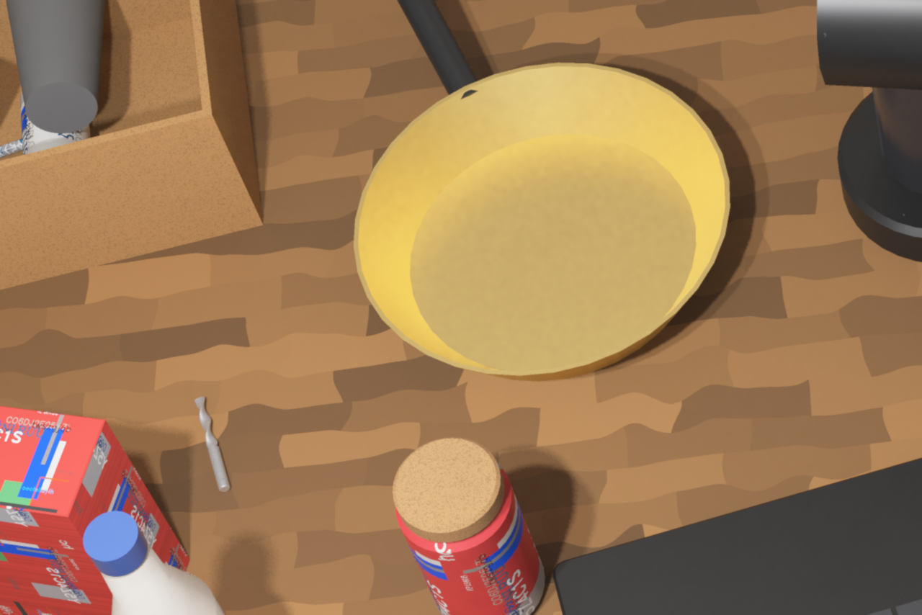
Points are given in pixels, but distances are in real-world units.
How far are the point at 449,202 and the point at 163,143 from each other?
19.1cm

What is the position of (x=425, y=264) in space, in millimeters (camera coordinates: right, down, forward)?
(-23, -28, 1809)

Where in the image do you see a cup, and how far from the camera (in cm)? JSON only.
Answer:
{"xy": [58, 60], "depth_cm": 184.1}

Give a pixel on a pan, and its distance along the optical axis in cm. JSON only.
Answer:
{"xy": [539, 214], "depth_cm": 181.2}

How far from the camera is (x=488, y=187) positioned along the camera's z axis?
1.83m

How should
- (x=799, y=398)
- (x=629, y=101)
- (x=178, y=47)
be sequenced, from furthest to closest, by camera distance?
(x=178, y=47), (x=629, y=101), (x=799, y=398)

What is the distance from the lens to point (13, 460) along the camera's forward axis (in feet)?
5.21

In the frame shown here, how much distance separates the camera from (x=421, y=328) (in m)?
1.77

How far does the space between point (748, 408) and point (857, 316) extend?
0.09 meters

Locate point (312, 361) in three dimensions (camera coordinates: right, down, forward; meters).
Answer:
(-0.095, 0.034, 1.790)

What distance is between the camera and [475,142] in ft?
6.04

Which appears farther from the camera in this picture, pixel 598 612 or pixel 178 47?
pixel 178 47

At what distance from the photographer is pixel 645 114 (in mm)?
1810

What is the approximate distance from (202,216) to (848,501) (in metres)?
0.48

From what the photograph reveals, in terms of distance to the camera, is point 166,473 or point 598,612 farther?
point 166,473

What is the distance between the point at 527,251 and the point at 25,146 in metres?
0.35

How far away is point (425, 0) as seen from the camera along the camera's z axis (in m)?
1.86

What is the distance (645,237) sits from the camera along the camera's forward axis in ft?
5.85

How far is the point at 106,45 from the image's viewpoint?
1.98 m
